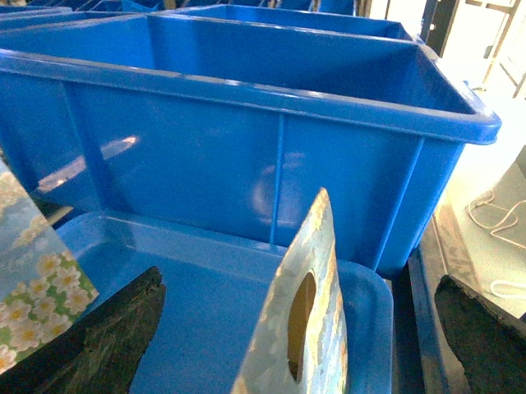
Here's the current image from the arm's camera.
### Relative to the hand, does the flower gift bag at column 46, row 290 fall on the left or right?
Confirmed: left.

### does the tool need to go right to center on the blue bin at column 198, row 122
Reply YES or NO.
NO

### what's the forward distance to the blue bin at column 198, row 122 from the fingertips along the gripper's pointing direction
Close to 17.1 centimeters.

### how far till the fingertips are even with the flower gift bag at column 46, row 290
The flower gift bag at column 46, row 290: 9.7 centimeters.

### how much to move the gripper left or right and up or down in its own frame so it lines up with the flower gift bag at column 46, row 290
It's 17.5 centimeters to the left and 10.5 centimeters down in the gripper's frame.

